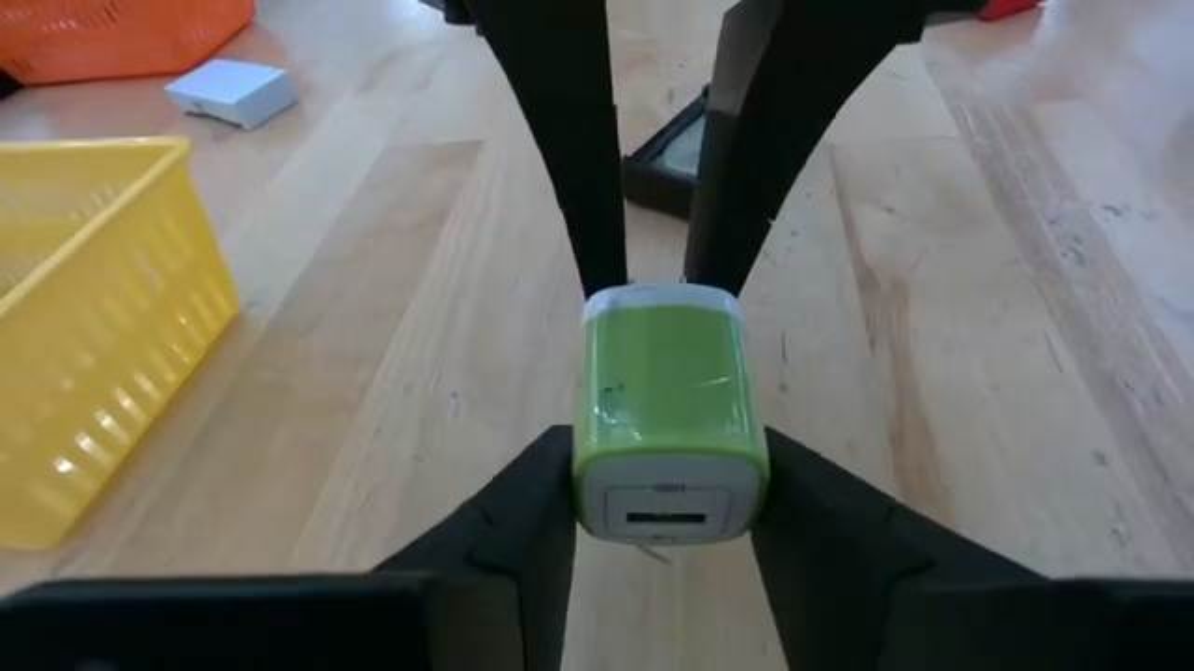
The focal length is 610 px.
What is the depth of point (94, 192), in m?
0.182
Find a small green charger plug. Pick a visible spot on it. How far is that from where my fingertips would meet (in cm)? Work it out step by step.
Where the fingertips would meet: at (658, 448), depth ≈ 11.0 cm
Small green charger plug: at (670, 399), depth ≈ 8.6 cm
Ahead = object depth − fingertip depth = 8.6 − 11.0 = -2.4 cm
Right of the fingertips ≈ 0.0 cm
Down from the fingertips ≈ -1.1 cm
Distance = √(ahead² + right² + down²) = √((-2.4)² + 0.0² + (-1.1)²) = 2.6 cm
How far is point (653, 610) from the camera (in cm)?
12.3
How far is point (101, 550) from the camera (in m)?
0.150
